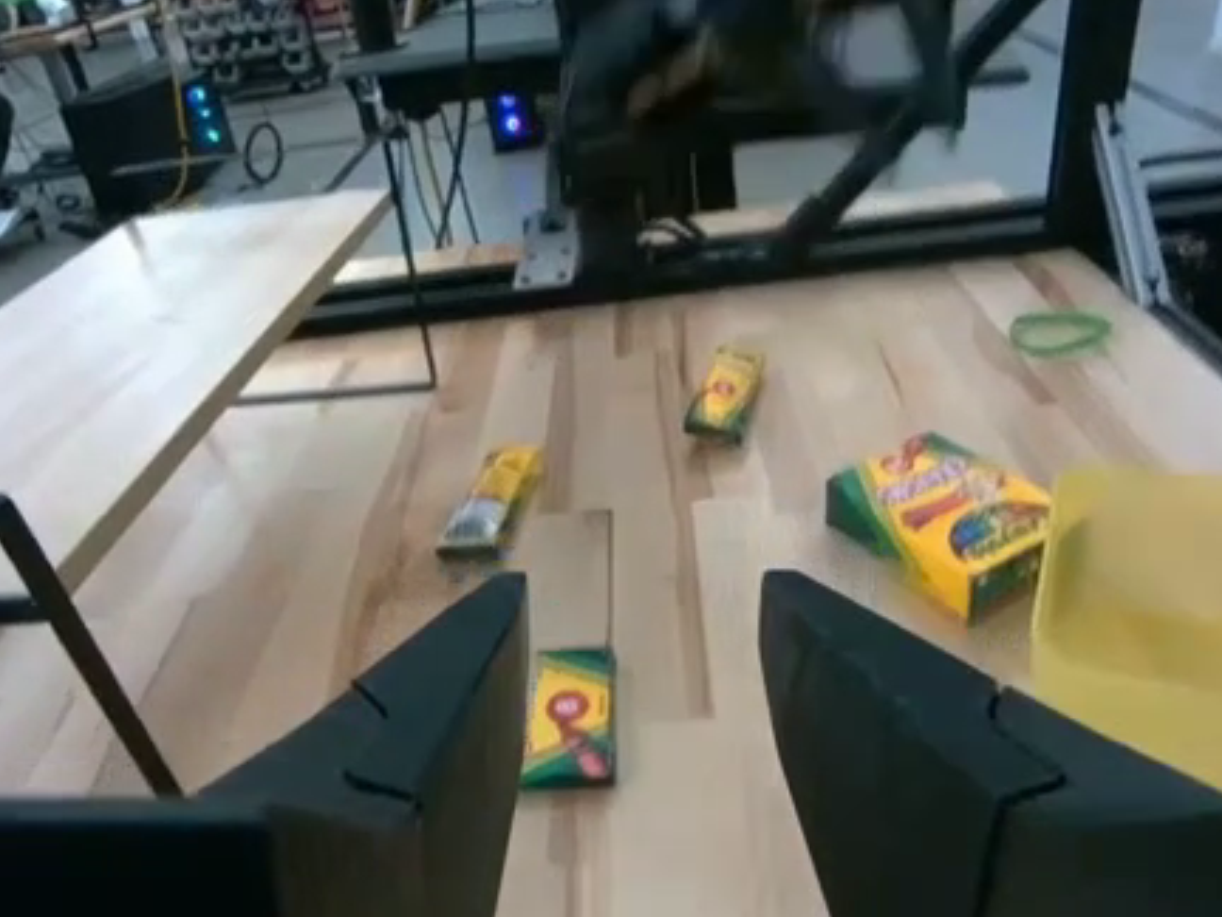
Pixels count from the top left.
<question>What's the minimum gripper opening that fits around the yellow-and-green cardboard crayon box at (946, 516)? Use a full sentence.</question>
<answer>The physical width of the yellow-and-green cardboard crayon box at (946, 516) comes out to 98 mm.</answer>
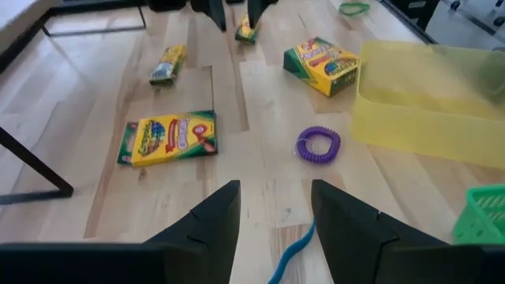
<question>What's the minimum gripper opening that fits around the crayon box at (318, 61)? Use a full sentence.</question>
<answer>The physical width of the crayon box at (318, 61) comes out to 102 mm.</answer>
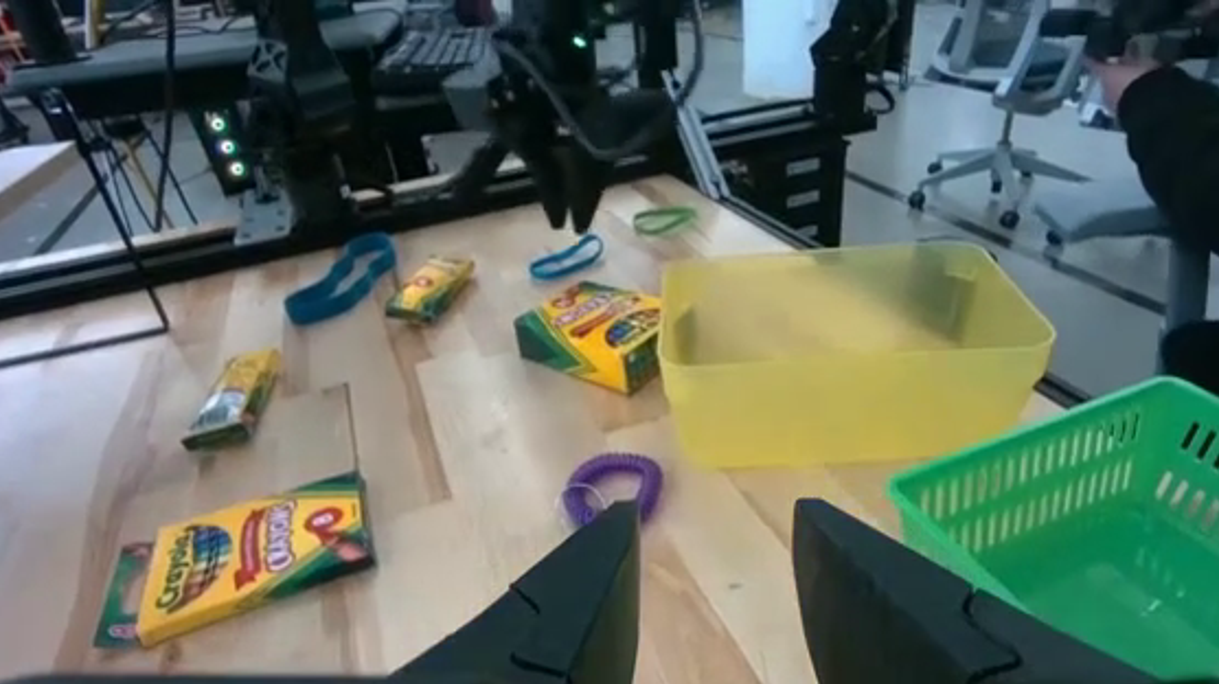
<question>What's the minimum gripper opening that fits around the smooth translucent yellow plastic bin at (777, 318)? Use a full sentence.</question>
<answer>The physical width of the smooth translucent yellow plastic bin at (777, 318) comes out to 183 mm.</answer>
